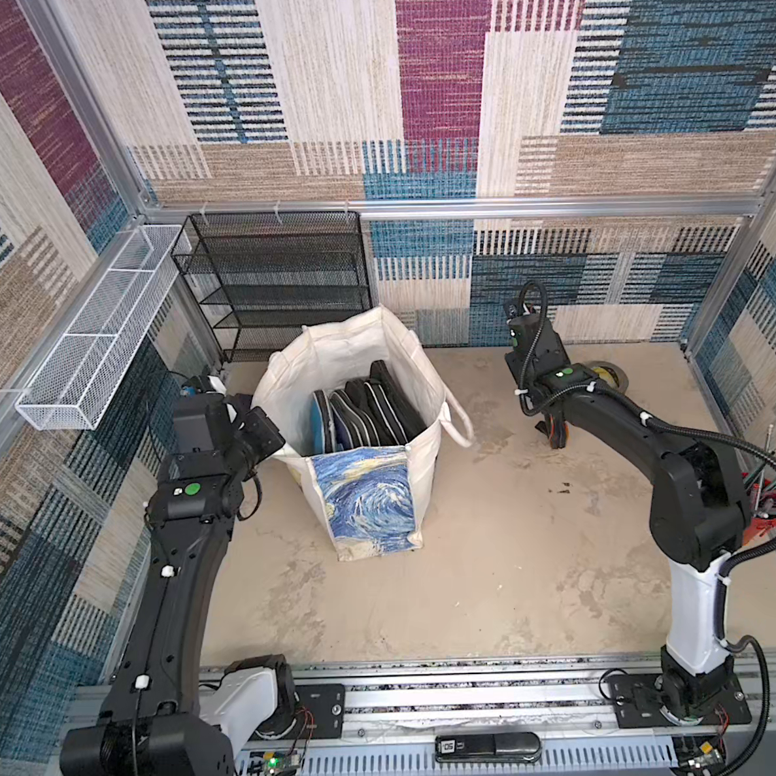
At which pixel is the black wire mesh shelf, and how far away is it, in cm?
(258, 277), 110.2 cm
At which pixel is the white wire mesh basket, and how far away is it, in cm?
(74, 386), 71.7 cm
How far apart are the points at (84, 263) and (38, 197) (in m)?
0.118
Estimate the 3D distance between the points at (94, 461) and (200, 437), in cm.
40.8
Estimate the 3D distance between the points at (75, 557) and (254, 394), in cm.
38.0
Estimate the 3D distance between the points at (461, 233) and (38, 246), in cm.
70.9
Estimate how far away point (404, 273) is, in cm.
110.5
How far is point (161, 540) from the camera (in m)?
0.492
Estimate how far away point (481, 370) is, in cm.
119.3
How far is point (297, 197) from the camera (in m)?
0.953
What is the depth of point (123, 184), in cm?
89.0
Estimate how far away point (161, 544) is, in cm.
48.8
